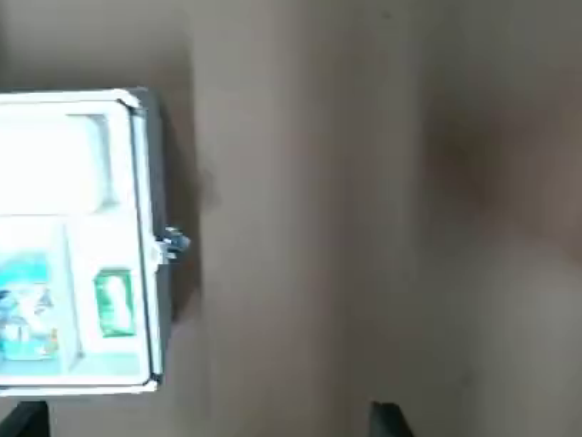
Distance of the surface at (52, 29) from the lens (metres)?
Around 0.494 m.
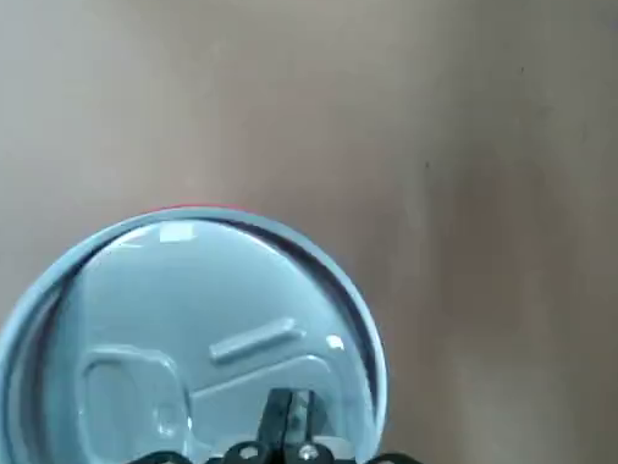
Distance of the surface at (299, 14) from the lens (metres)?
Around 0.455 m.
